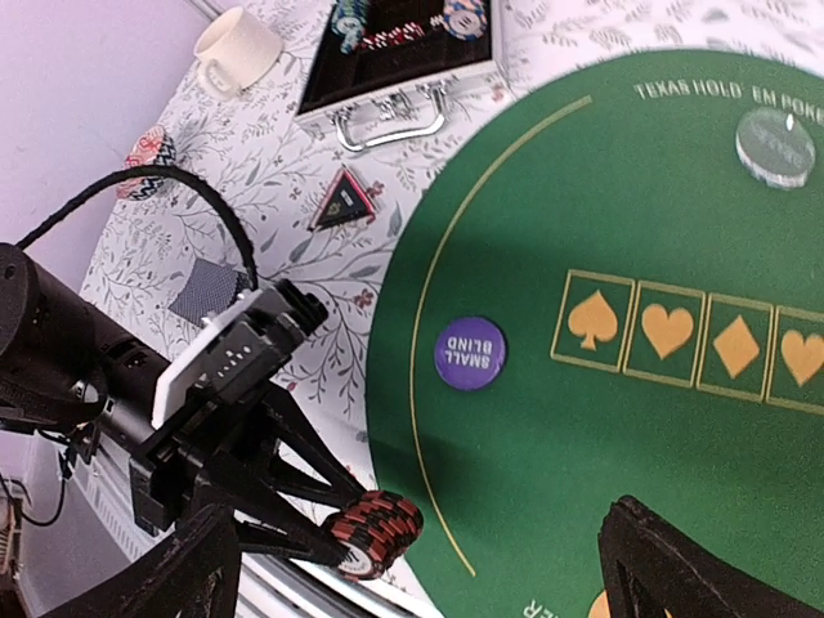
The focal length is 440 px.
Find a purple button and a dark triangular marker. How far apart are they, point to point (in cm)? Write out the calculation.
Purple button: at (470, 350), depth ≈ 27.3 cm
Dark triangular marker: at (344, 205), depth ≈ 36.0 cm
Difference in the image plane ≈ 14.6 cm
Depth difference = 36.0 − 27.3 = 8.7 cm
Distance = √(difference in the image plane² + depth difference²) = √(14.6² + 8.7²) = 17.0 cm
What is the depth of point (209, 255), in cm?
43.6
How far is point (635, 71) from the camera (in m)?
0.28
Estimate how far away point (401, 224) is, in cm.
33.5
